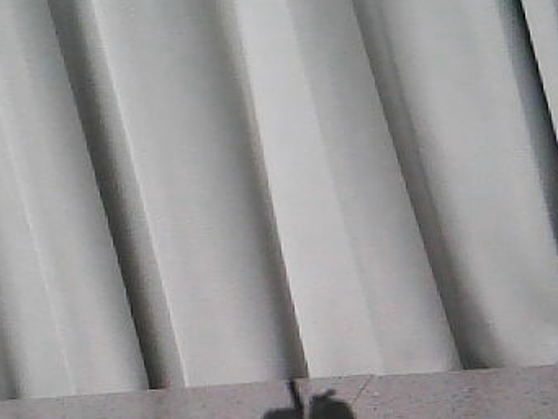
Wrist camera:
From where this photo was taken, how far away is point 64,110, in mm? Somewhere near 715 mm.
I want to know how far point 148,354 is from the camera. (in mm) Looks like 738 mm.
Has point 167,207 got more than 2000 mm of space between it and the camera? no
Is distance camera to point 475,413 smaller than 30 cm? no
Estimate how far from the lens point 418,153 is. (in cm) That's 64.0 cm.
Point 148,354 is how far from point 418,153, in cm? My estimate is 30.8 cm.
